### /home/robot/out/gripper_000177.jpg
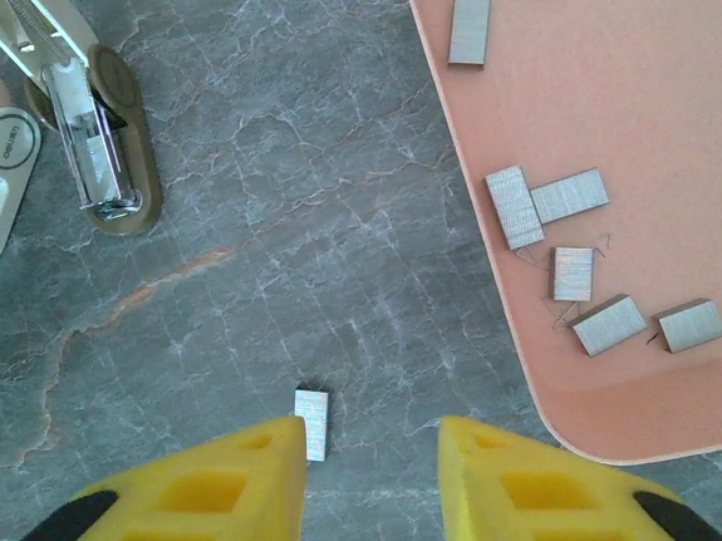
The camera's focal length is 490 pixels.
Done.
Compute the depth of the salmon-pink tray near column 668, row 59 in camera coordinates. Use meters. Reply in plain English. That's 0.160 m.
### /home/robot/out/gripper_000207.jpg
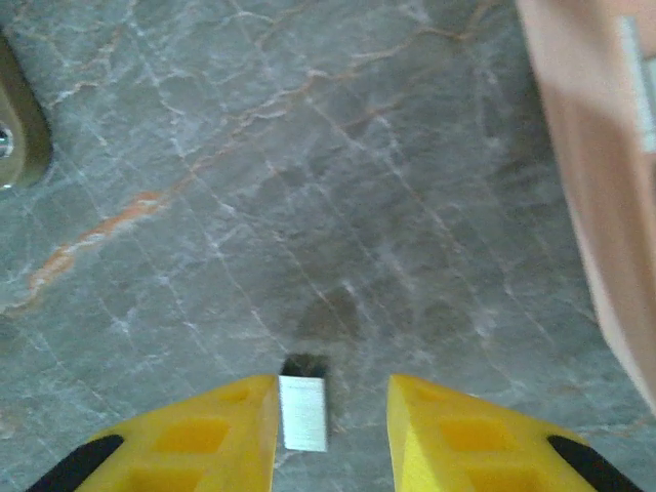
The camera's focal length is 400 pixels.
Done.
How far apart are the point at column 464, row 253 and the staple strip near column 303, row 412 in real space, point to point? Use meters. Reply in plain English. Around 0.062 m.
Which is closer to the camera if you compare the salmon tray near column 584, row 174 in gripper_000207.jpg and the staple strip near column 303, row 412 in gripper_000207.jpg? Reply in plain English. The salmon tray sits closer.
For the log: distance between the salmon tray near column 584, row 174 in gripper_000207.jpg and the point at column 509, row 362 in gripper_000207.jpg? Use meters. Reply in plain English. Straight line: 0.050 m.
